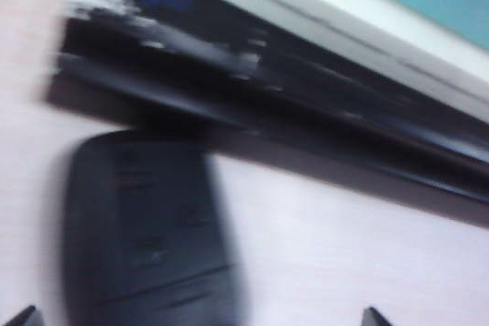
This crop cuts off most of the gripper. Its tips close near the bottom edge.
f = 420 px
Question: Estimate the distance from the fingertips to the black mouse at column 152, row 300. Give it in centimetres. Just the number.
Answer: 3.4

